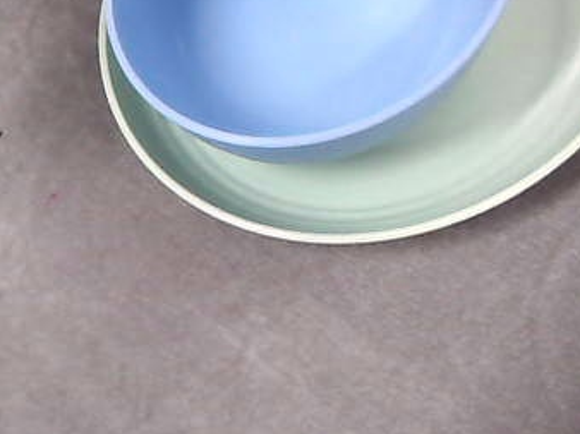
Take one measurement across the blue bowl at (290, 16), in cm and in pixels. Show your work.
Actual size: about 12.6 cm
Edges: (107, 19), (496, 19)
Size in pixels = 496 - 107 = 389 px
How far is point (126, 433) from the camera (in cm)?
28.7
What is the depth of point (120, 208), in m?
0.32
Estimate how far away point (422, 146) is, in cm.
28.8
